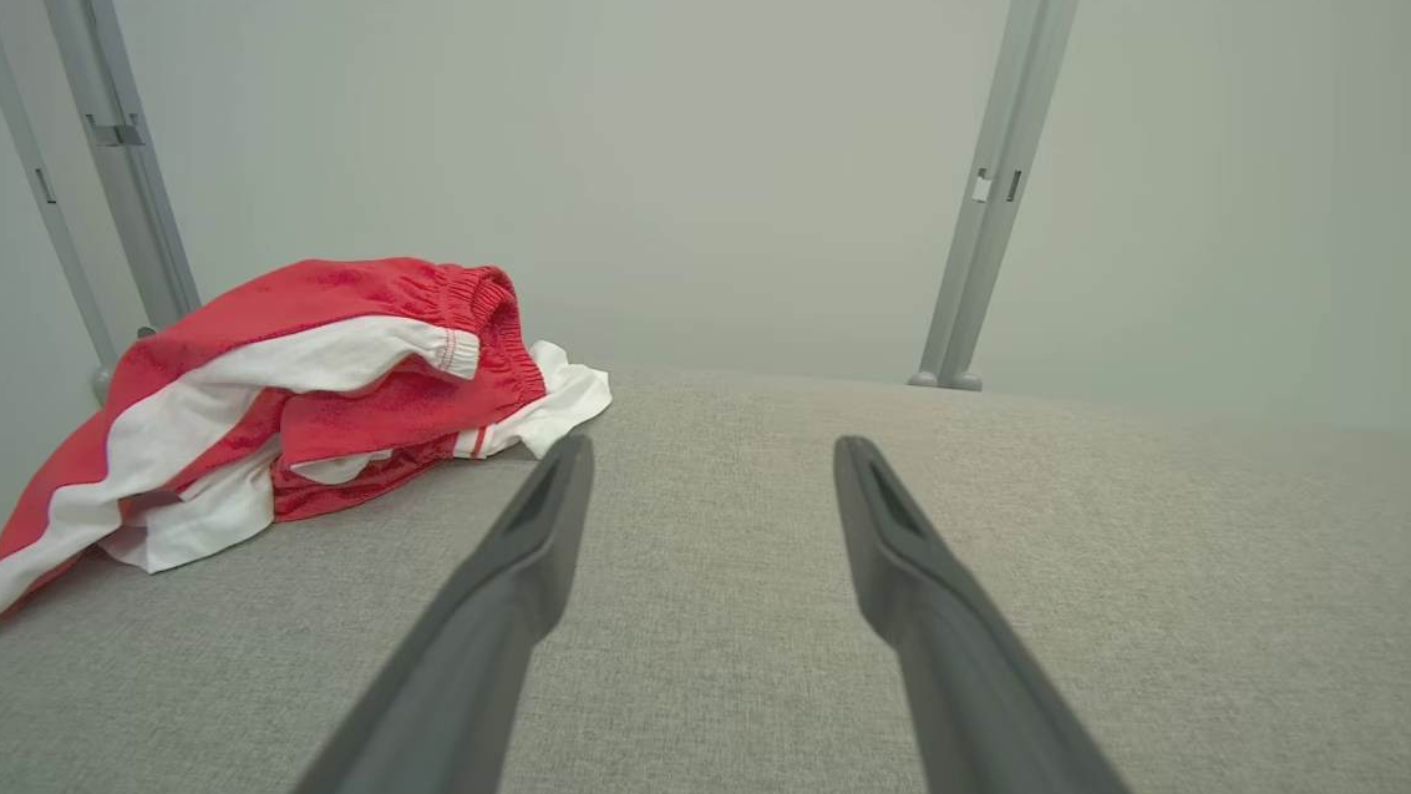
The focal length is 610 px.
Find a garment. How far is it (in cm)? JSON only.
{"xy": [309, 392], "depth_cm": 26.2}
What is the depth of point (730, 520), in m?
0.297
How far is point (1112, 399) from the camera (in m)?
0.794
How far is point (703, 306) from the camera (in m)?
0.743
